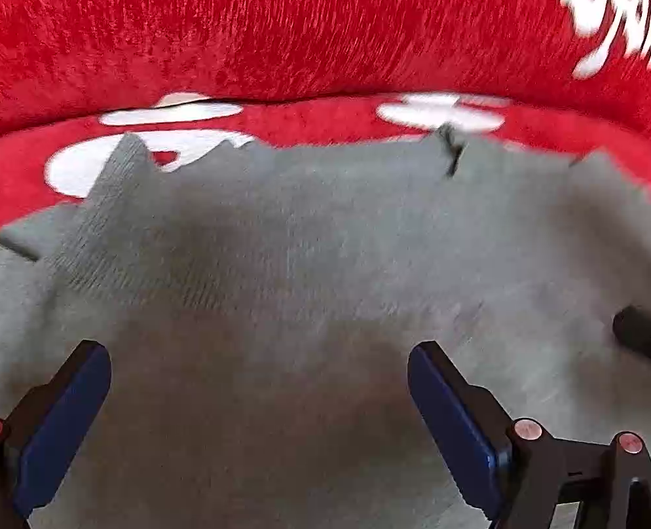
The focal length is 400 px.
Pixel 220,491 and pixel 527,82: how much farther off is the second one? I need it in cm.
15.1 centimeters
distance from camera to the small grey knit garment at 286,283? I need it in cm.
16.5 centimeters
Checking: how far is pixel 488,146 from my camera right now? I need it in cm.
22.9 centimeters
